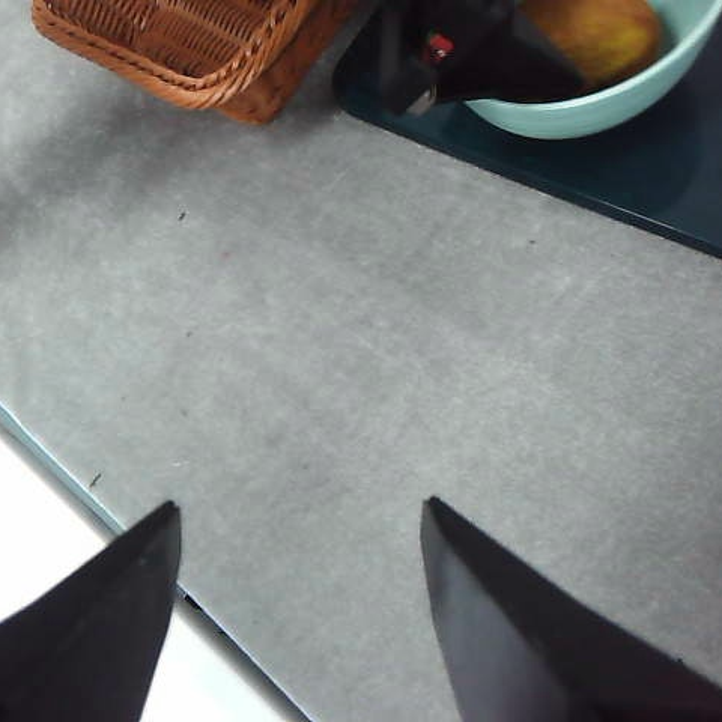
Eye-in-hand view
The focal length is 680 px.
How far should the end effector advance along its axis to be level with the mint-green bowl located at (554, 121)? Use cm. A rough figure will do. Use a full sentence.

The remaining forward travel before the fingers are even with the mint-green bowl located at (554, 121) is 20 cm.

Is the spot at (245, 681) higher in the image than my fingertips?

No.

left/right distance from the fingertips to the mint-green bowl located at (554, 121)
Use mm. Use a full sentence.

I need to move sideways to line up with the mint-green bowl located at (554, 121), and the move is 107 mm to the right.

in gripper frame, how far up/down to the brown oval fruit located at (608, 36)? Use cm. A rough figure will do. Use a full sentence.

The gripper's vertical error to the brown oval fruit located at (608, 36), expressed in its own frame, is 9 cm up.

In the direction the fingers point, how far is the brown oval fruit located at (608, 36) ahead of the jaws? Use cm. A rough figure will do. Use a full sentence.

Along where the gripper points, the separation between its tips and the brown oval fruit located at (608, 36) is 21 cm.

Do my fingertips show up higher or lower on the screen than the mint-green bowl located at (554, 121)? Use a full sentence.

In the shot, the fingertips appear lower than the mint-green bowl located at (554, 121).

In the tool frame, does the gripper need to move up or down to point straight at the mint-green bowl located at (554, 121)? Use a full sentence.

In the end effector's frame, pointing straight at the mint-green bowl located at (554, 121) requires the gripper to move up.

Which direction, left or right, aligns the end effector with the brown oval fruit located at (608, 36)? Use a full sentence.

From the hand's current position, the brown oval fruit located at (608, 36) is to the right.

